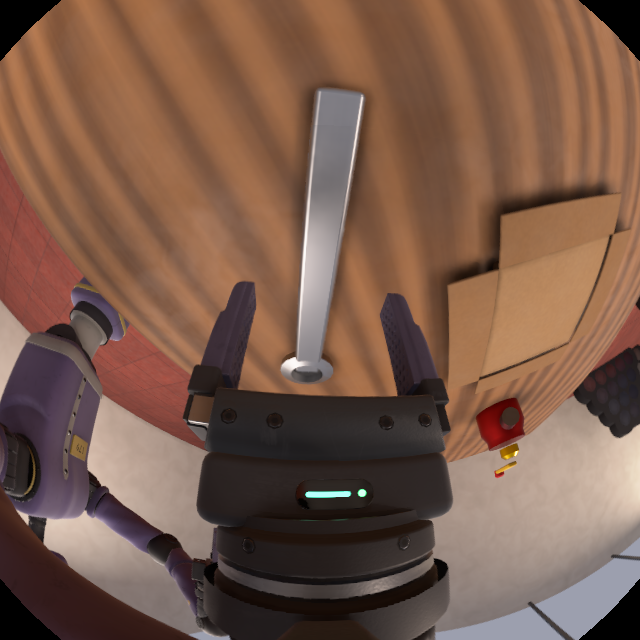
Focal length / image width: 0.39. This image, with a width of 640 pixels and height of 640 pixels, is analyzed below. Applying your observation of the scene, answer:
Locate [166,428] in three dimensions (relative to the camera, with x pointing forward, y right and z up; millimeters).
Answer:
(3251, -2515, -1778)

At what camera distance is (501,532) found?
7.911ft

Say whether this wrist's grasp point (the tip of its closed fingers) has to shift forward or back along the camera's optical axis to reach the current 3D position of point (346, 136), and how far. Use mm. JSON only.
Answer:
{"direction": "back", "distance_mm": 20}

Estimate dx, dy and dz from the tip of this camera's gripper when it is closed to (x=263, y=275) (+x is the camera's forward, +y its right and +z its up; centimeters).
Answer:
(6.1, -4.5, 2.4)

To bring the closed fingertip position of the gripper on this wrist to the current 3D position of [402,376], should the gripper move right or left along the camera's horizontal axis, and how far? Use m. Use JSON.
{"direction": "right", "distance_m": 0.034}

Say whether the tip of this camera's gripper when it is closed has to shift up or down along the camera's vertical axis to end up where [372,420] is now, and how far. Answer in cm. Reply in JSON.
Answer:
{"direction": "down", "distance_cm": 4.0}

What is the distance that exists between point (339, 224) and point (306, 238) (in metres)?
0.02

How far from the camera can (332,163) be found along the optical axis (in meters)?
0.12

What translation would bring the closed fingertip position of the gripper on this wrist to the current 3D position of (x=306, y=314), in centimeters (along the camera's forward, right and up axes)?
(7.8, -1.2, -0.7)

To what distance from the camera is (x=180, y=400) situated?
7.708 feet

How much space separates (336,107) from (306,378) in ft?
0.87

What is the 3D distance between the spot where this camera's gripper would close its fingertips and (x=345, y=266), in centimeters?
6.5

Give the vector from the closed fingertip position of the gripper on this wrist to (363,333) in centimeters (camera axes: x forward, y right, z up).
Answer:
(11.1, 4.2, -2.5)

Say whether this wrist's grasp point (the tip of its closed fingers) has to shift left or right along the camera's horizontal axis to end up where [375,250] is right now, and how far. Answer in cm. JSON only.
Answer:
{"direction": "right", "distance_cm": 4.0}

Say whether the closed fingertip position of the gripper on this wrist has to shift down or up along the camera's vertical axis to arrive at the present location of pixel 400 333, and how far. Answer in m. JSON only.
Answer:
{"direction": "down", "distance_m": 0.017}

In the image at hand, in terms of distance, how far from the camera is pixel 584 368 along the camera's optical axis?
0.36 m

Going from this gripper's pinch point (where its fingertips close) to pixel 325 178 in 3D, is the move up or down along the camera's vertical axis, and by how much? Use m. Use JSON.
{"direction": "up", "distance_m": 0.071}

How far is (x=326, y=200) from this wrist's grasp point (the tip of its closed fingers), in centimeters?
6.2

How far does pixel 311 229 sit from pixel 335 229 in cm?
1.5

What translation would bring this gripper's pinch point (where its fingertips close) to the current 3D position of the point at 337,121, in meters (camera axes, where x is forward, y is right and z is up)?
(-0.027, 0.009, 0.095)
